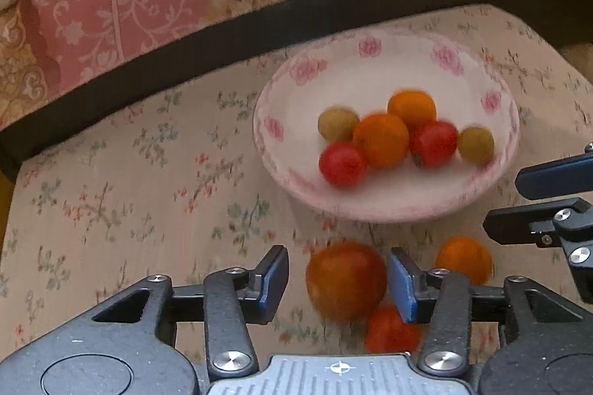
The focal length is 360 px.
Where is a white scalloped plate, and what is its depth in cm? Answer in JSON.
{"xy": [389, 64], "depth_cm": 29.3}
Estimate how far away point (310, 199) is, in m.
0.203
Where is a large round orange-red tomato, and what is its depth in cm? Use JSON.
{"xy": [346, 280], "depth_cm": 16.9}
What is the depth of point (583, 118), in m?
0.254
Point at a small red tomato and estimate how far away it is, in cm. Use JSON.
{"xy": [391, 331], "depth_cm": 16.3}
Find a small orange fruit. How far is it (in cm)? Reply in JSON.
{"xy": [464, 261], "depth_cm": 17.8}
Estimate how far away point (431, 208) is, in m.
0.191
